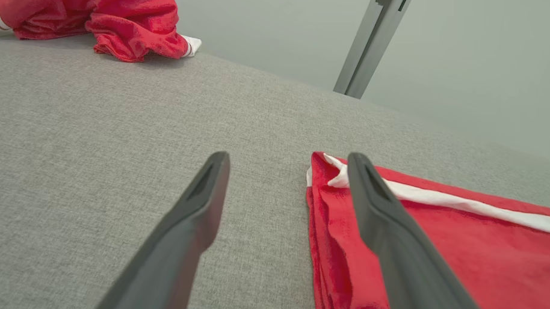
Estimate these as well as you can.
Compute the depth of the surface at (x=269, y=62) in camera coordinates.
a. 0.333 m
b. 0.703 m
b.

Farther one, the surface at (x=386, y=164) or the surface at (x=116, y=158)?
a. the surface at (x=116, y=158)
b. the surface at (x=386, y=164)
b.

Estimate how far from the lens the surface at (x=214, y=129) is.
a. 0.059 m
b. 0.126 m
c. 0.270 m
c.

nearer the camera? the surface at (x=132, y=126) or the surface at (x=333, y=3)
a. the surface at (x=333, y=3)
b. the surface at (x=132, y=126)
b.

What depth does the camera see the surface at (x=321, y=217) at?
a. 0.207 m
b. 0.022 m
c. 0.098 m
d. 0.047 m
a.

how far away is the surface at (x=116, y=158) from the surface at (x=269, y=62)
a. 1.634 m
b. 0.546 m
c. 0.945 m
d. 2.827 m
b.

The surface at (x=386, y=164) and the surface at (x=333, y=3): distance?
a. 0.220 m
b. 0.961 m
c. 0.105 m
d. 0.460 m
d.

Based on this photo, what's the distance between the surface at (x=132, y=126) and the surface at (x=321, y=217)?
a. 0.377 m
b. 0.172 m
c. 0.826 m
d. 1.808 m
b.

